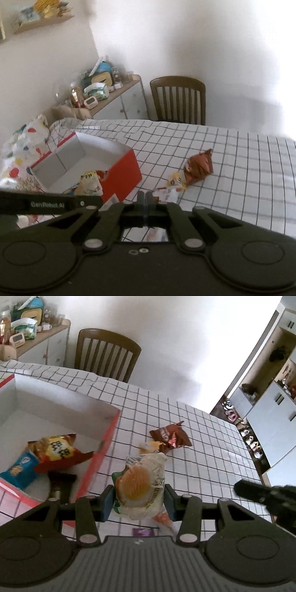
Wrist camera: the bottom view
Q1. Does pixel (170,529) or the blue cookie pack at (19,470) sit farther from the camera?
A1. Pixel (170,529)

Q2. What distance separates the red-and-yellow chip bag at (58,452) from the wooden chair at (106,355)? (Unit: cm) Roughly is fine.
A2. 98 cm

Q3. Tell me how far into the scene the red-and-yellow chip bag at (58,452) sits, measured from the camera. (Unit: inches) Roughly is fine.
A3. 10 in

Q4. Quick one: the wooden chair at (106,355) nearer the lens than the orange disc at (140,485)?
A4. No

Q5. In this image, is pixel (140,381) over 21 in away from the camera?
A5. Yes

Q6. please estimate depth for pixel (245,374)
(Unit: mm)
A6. 2458 mm

